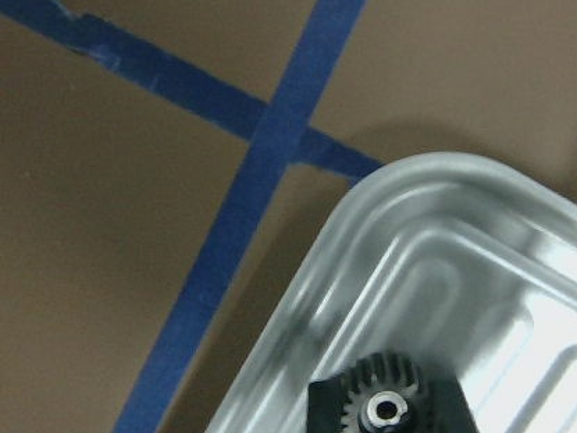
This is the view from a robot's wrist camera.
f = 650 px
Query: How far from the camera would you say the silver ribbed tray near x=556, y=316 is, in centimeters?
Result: Approx. 14.6 centimeters
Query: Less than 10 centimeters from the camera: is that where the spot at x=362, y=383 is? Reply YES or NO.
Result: NO
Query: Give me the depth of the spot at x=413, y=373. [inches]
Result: Approx. 5.6 inches
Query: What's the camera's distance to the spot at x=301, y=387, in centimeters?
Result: Approx. 15.8 centimeters
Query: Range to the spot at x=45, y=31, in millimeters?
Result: Approx. 152 millimeters
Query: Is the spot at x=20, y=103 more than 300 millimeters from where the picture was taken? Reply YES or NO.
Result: NO
